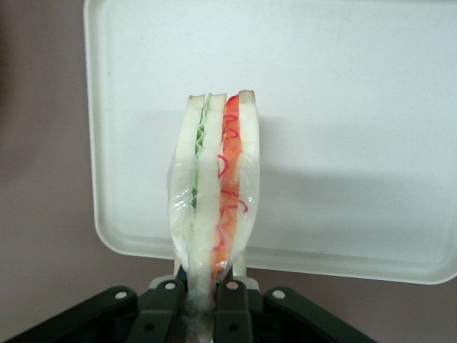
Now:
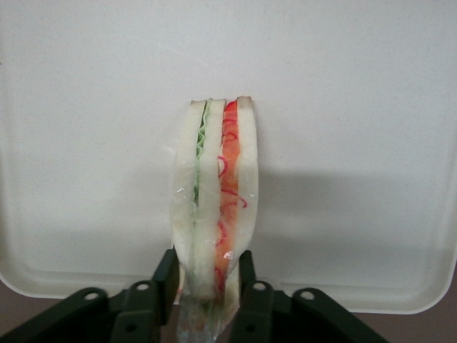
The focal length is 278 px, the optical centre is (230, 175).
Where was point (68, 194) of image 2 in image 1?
[152, 174]
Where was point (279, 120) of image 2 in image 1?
[325, 118]
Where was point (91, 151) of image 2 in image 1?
[172, 141]
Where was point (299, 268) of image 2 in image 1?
[336, 241]
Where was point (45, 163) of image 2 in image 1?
[136, 150]
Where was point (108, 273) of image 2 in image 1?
hidden
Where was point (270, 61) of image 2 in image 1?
[320, 70]
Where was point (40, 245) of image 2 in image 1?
[128, 214]
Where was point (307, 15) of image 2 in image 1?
[352, 32]
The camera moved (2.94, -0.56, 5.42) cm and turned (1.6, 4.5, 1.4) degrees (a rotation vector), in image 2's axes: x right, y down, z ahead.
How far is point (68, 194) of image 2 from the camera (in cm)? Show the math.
Match in image 1: (152, 174)
Lens distortion: small
Without the rotation = (152, 174) rotated by (-1.6, -4.5, -1.4) degrees = (128, 184)
Disparity in x = 128 - 68 = 60 px
Pixels from centre = 128 - 230 = -102 px
Depth = (focal length × move right - pixels from centre × move ahead) / disparity = (278 × 2.94 - (-102) × 5.42) / 60 = (817.32 - (-552.84)) / 60 = 1370.16 / 60 = 22.8 cm
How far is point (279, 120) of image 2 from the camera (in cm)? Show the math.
Match in image 1: (325, 118)
Lens distortion: small
Without the rotation = (325, 118) rotated by (-1.6, -4.5, -1.4) degrees = (299, 125)
Disparity in x = 299 - 279 = 20 px
Pixels from centre = 299 - 230 = 69 px
Depth = (focal length × move right - pixels from centre × move ahead) / disparity = (278 × 2.94 - 69 × 5.42) / 20 = (817.32 - 373.98) / 20 = 443.34 / 20 = 22.2 cm
